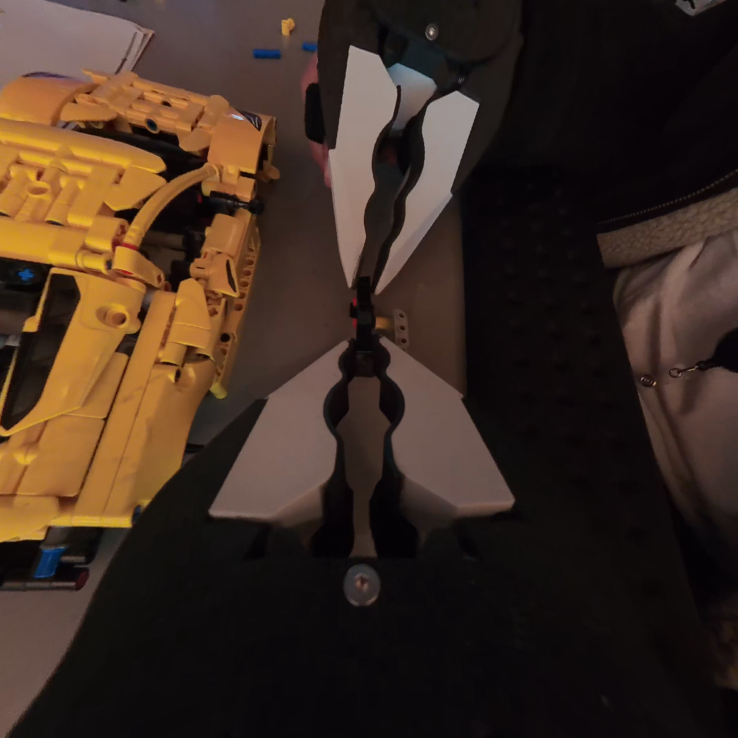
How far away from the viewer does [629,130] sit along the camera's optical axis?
0.819 ft

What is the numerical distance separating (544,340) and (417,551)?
0.142m

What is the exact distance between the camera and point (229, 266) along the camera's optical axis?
0.473 feet

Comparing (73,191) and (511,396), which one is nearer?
(73,191)

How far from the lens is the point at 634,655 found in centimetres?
4.5

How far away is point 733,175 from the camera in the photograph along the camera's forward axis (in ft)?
0.651

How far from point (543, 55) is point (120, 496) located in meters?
0.349

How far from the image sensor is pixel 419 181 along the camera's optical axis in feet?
0.507

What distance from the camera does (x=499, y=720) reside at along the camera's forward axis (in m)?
0.038

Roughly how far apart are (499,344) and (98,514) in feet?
0.643

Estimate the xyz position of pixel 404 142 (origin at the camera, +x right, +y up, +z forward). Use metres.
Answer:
(0.021, 0.131, 0.179)

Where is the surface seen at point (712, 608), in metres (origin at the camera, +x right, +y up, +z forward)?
(0.180, -0.126, 0.163)

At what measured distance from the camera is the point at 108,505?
0.317ft

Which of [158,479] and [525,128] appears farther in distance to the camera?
[525,128]

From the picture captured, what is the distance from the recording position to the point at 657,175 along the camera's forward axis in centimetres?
24.2

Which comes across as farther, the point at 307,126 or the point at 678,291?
the point at 678,291

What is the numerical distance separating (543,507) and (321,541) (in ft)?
0.369
